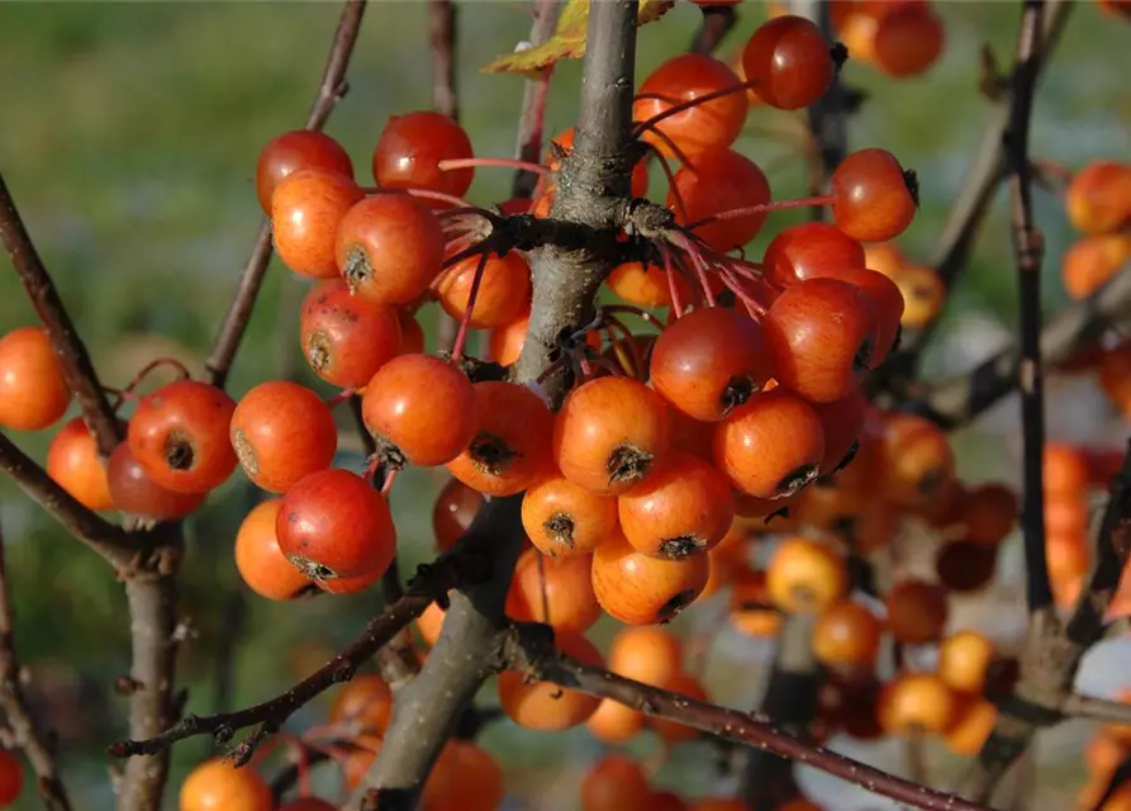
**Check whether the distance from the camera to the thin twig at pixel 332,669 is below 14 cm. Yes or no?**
No.

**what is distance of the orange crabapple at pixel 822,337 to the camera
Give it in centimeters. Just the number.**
20.9

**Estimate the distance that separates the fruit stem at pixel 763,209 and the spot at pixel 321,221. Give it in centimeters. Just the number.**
5.1

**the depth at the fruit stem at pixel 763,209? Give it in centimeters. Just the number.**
22.6

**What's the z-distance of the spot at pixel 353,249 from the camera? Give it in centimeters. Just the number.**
21.2

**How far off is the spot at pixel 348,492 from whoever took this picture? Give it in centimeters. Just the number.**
21.8

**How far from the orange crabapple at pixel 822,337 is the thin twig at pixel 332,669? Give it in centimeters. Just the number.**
6.6

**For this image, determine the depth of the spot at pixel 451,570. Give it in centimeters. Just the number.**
23.9

